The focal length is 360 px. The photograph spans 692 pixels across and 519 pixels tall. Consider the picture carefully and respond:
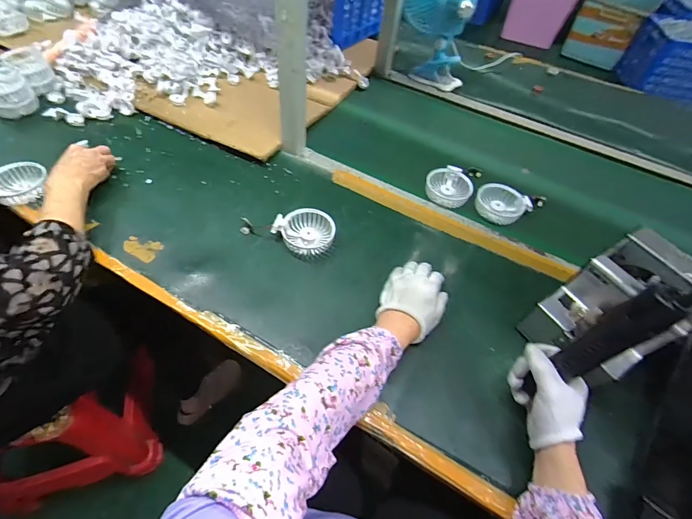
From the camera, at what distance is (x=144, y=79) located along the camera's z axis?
2.697 feet

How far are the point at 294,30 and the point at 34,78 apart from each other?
631 mm

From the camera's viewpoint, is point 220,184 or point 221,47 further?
point 221,47

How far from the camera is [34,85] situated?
775 mm

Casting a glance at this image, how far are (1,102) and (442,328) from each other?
975 millimetres

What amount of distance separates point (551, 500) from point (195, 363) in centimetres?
91.4

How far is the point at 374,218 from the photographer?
2.245 feet

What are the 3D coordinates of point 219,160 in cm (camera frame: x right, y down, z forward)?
(-26.0, -20.3, 74.1)

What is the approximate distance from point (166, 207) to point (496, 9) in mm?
2217

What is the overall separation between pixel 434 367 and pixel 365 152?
1.922ft

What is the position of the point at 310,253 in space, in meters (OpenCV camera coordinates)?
(-0.061, -0.009, 0.620)

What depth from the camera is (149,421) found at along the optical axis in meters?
1.002

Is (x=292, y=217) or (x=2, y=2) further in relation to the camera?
(x=2, y=2)

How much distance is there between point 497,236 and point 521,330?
183 mm

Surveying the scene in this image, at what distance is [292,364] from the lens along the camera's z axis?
499mm

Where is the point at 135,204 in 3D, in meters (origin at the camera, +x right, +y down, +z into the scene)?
(-0.386, -0.100, 0.661)

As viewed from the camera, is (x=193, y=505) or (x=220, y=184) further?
(x=220, y=184)

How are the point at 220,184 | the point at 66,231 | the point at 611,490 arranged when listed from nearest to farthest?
1. the point at 611,490
2. the point at 66,231
3. the point at 220,184

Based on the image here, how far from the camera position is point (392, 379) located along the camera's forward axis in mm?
527

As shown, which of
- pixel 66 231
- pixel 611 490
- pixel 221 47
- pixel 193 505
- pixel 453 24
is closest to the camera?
pixel 193 505

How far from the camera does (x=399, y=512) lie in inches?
21.08

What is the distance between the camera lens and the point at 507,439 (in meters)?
0.468

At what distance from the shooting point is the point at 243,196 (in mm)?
684
